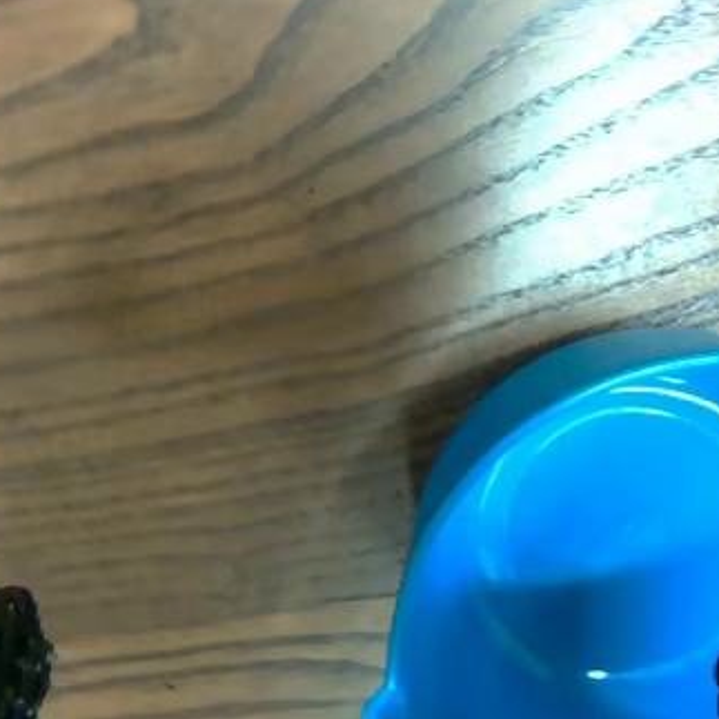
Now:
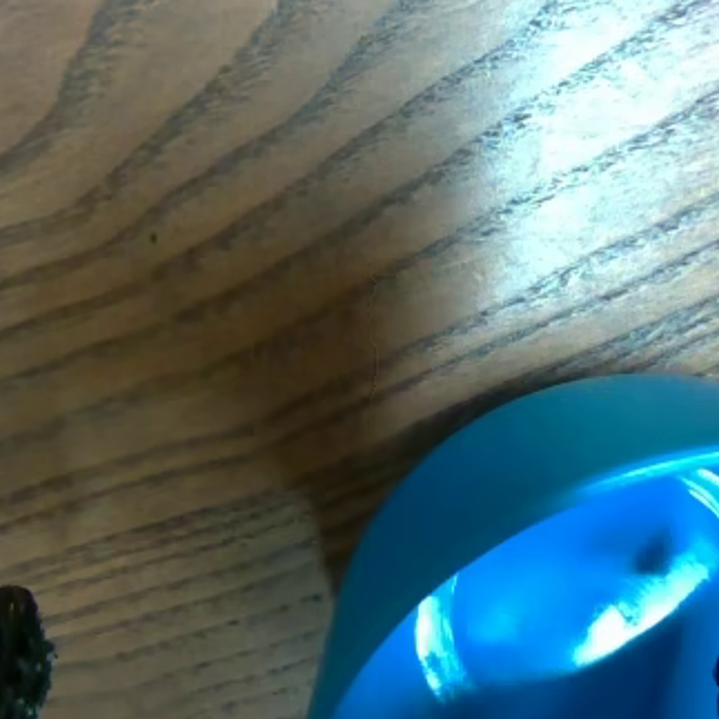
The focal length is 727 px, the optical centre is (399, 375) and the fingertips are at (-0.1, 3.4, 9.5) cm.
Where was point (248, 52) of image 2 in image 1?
[404, 53]
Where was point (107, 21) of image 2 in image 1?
[300, 19]
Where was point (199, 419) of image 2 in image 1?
[324, 337]
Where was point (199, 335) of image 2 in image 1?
[336, 269]
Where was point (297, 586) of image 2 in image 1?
[385, 482]
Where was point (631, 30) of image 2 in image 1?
[703, 64]
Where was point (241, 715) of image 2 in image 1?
[323, 587]
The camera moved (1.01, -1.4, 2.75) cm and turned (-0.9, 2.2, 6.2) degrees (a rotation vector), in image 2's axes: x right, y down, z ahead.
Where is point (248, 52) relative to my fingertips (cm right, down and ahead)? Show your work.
Match in image 1: (404, 53)
Lens distortion: small
With the camera's turn undone = (404, 53) rotated by (0.9, -2.2, -6.2) degrees = (340, 42)
Disparity in x = 340 - 248 = 92 px
Pixels from centre = 340 - 399 = -59 px
Depth = (focal length * move right - pixels from centre * move ahead) / disparity = (727 * 1.01 - (-59) * 2.75) / 92 = (734.27 - (-162.25)) / 92 = 896.52 / 92 = 9.7 cm
Right of the camera = (x - centre x) * depth / focal length = (248 - 399) * 9.7 / 727 = -2.0 cm
Down from the camera = (y - centre y) * depth / focal length = (52 - 375) * 9.7 / 727 = -4.3 cm
Offset = (right, down, depth) - fingertips = (-2.0, -4.3, 9.7) - (-0.1, 3.4, 9.5) = (-1.9, -7.7, 0.2) cm
Would closing now pinch that exact spot? no
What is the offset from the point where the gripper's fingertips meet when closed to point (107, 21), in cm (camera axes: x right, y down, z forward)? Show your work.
Match in image 1: (300, 19)
Lens distortion: small
With the camera's turn undone = (300, 19) rotated by (0.9, -2.2, -6.2) degrees = (231, 17)
Disparity in x = 231 - 107 = 124 px
Pixels from centre = 231 - 399 = -168 px
Depth = (focal length * move right - pixels from centre * move ahead) / disparity = (727 * 1.01 - (-168) * 2.75) / 124 = (734.27 - (-462)) / 124 = 1196.27 / 124 = 9.6 cm
Right of the camera = (x - centre x) * depth / focal length = (107 - 399) * 9.6 / 727 = -3.9 cm
Down from the camera = (y - centre y) * depth / focal length = (21 - 375) * 9.6 / 727 = -4.7 cm
Offset = (right, down, depth) - fingertips = (-3.9, -4.7, 9.6) - (-0.1, 3.4, 9.5) = (-3.8, -8.1, 0.1) cm
Would closing now pinch that exact spot? no
